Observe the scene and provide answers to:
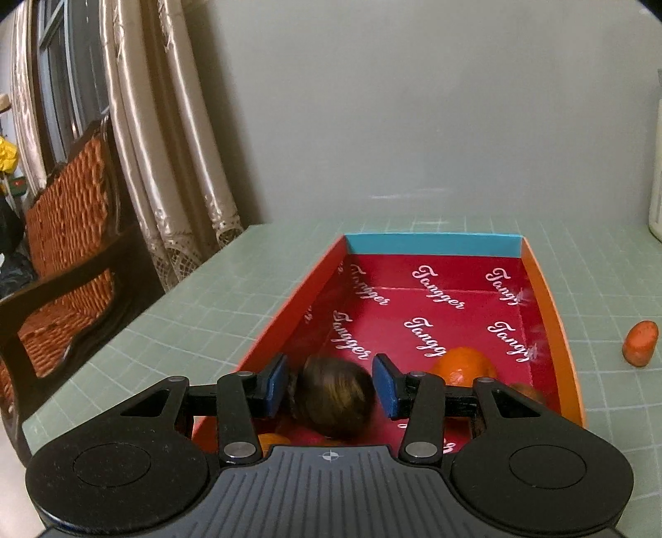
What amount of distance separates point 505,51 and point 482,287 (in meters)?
0.371

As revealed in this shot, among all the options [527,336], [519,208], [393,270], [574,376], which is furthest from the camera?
[519,208]

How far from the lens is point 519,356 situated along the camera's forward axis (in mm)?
192

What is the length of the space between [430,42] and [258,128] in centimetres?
35.9

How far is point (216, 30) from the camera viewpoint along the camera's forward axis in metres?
0.448

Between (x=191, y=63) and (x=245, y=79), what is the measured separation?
12.0cm

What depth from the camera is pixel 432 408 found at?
79 mm

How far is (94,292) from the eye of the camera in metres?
0.722

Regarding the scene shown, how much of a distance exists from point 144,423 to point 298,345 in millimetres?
151

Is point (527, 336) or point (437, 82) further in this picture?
point (437, 82)

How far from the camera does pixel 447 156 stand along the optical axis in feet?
1.430

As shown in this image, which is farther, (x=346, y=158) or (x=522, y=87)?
(x=346, y=158)

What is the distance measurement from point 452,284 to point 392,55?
0.376 metres

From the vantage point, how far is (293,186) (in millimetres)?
583

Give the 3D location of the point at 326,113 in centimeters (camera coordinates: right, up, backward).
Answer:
(-0.7, 29.9, -47.9)

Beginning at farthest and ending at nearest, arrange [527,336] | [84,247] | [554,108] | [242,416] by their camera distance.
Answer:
[84,247], [554,108], [527,336], [242,416]

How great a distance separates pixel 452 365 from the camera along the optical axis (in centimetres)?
15.5

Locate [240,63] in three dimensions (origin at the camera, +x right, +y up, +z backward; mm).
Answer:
(-177, 438, -478)

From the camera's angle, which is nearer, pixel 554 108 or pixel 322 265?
pixel 322 265

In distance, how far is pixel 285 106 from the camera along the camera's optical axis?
1.637 ft

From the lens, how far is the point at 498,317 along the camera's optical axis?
23.3 centimetres

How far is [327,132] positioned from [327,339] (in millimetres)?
397

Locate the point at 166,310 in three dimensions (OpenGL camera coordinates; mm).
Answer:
(-209, -32, -358)
